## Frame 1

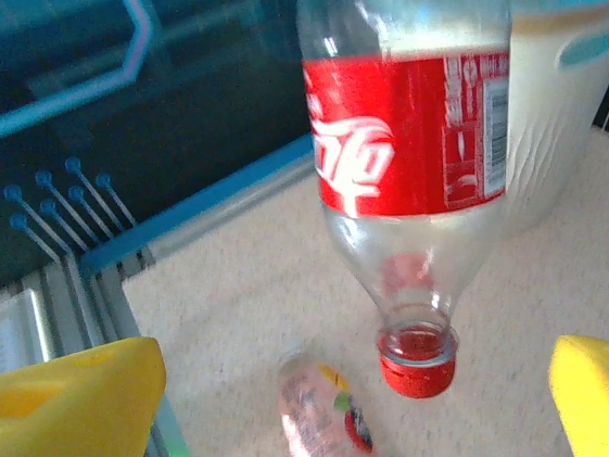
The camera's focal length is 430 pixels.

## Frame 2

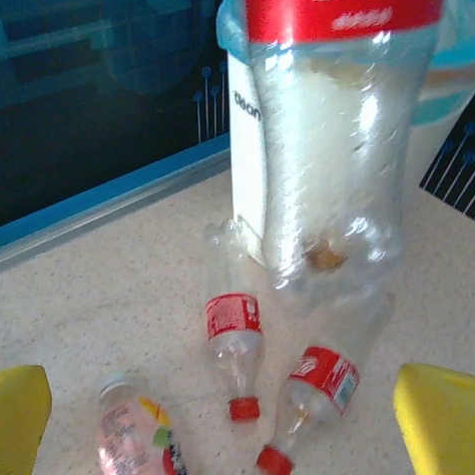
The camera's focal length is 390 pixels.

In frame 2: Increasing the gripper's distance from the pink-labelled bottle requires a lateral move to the right.
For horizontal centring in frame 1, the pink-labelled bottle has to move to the left.
